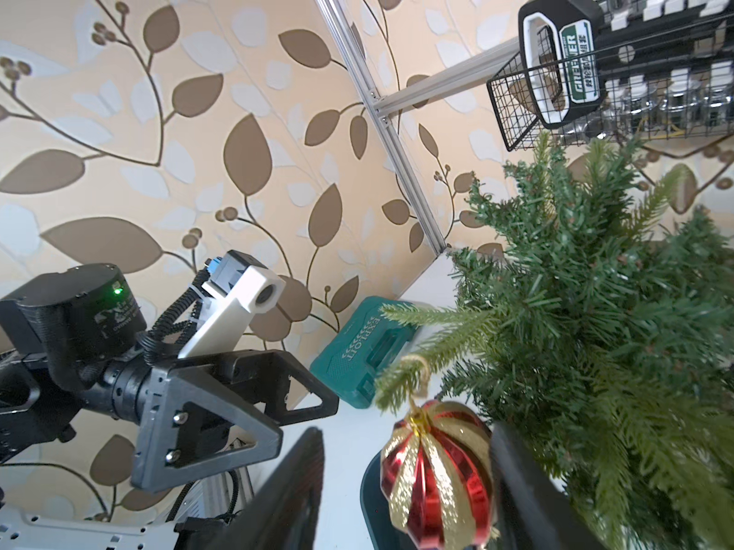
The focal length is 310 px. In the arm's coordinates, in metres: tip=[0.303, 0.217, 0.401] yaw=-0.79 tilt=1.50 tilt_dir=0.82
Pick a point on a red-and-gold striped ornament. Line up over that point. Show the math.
Red-and-gold striped ornament: pixel (437, 470)
Spot straight below the gripper: (477, 544)
Error right in the picture ≈ -0.006 m
Error up in the picture ≈ 0.019 m
Picture right, in the arm's axes = (cos(yaw), sin(yaw)) = (cos(-0.79), sin(-0.79)) = (0.704, -0.710)
Picture up, in the arm's axes = (-sin(yaw), cos(yaw)) = (0.710, 0.704)
Move = error right × picture right + error up × picture up = -0.006 × (0.704, -0.710) + 0.019 × (0.710, 0.704) = (0.009, 0.018) m
Target = tip + move = (0.303, 0.217) + (0.009, 0.018) = (0.312, 0.235) m
Length of the move = √(0.009² + 0.018²) = 0.02012 m
Lined up before moving (within 0.02 m)? 0.02012 ≥ 0.02, so no
